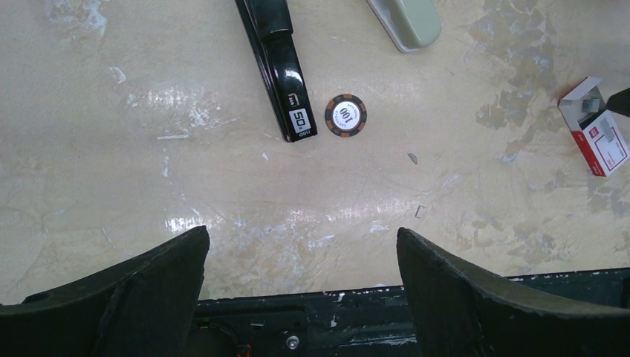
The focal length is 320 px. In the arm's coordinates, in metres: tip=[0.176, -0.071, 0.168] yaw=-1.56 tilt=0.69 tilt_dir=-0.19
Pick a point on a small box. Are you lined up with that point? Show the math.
Small box: pixel (589, 119)
Going straight down, the gripper lands at: (282, 178)
Offset right in the picture ~ 0.326 m
Offset up in the picture ~ 0.061 m
Picture right, in the arm's axes = (cos(yaw), sin(yaw)) = (cos(-1.56), sin(-1.56)) = (0.011, -1.000)
Picture up, in the arm's axes = (-sin(yaw), cos(yaw)) = (1.000, 0.011)
Move = offset right * picture right + offset up * picture up = 0.326 * (0.011, -1.000) + 0.061 * (1.000, 0.011) = (0.065, -0.325) m
Target = tip + move = (0.176, -0.071) + (0.065, -0.325) = (0.241, -0.396) m
Length of the move = sqrt(0.065**2 + (-0.325)**2) = 0.331 m
Lined up (within 0.02 m)? 0.331 >= 0.02, so no
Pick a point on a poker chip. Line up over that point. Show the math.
Poker chip: pixel (346, 111)
Going straight down, the gripper lands at: (282, 178)
Offset right in the picture ~ 0.060 m
Offset up in the picture ~ 0.063 m
Picture right, in the arm's axes = (cos(yaw), sin(yaw)) = (cos(-1.56), sin(-1.56)) = (0.011, -1.000)
Picture up, in the arm's axes = (-sin(yaw), cos(yaw)) = (1.000, 0.011)
Move = offset right * picture right + offset up * picture up = 0.060 * (0.011, -1.000) + 0.063 * (1.000, 0.011) = (0.064, -0.059) m
Target = tip + move = (0.176, -0.071) + (0.064, -0.059) = (0.240, -0.130) m
Length of the move = sqrt(0.064**2 + (-0.059)**2) = 0.087 m
Lined up before the move (within 0.02 m)? 0.087 >= 0.02, so no
